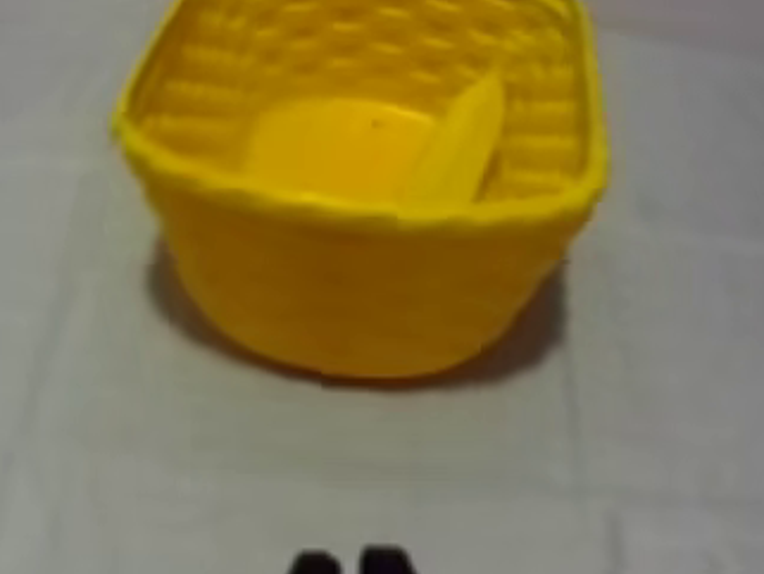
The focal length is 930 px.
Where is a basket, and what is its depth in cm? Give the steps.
Pixel: (370, 282)
Opposite edges: (132, 170), (608, 170)
Size in the image = 608 - 132 = 476 px
Actual size ≈ 16.4 cm
Depth = focal length * actual size / size in the image = 930 * 16.4 / 476 = 32.0 cm
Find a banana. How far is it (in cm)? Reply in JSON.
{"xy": [458, 146], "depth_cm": 46.8}
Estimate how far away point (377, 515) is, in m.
0.342
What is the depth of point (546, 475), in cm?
36.1
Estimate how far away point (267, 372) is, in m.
0.376
